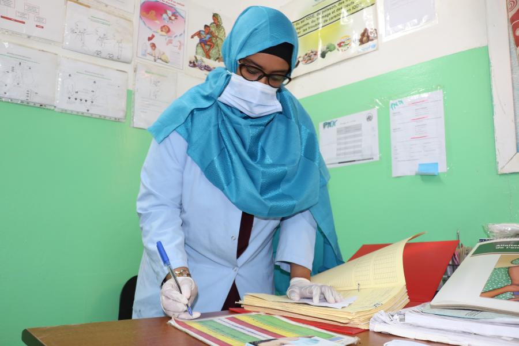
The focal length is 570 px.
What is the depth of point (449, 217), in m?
1.541
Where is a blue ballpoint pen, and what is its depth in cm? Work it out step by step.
Position in the image: (170, 270)
Opposite edges: (157, 241), (192, 316)
Span in pixels = sqrt((192 - 157)**2 + (316 - 241)**2) = 83 px
Actual span ~ 15.6 cm
Distance = focal length * actual span / span in pixels = 570 * 15.6 / 83 = 107.1 cm
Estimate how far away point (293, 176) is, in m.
1.329
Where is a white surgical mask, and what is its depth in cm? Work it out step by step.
Position in the image: (250, 97)
Opposite edges: (224, 89), (282, 108)
Span in pixels = sqrt((282 - 224)**2 + (108 - 89)**2) = 61 px
Actual span ~ 14.0 cm
Distance = focal length * actual span / span in pixels = 570 * 14.0 / 61 = 130.8 cm
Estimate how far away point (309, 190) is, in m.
1.313
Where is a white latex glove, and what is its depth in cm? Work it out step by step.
Position in the image: (311, 291)
Opposite edges: (288, 287), (343, 298)
Span in pixels = sqrt((343 - 288)**2 + (298 - 287)**2) = 56 px
Actual span ~ 11.0 cm
Distance = focal length * actual span / span in pixels = 570 * 11.0 / 56 = 112.0 cm
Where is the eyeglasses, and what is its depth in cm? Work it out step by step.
Position in the image: (260, 74)
Opposite edges: (239, 68), (289, 82)
Span in pixels = sqrt((289 - 239)**2 + (82 - 68)**2) = 52 px
Actual span ~ 11.8 cm
Distance = focal length * actual span / span in pixels = 570 * 11.8 / 52 = 129.3 cm
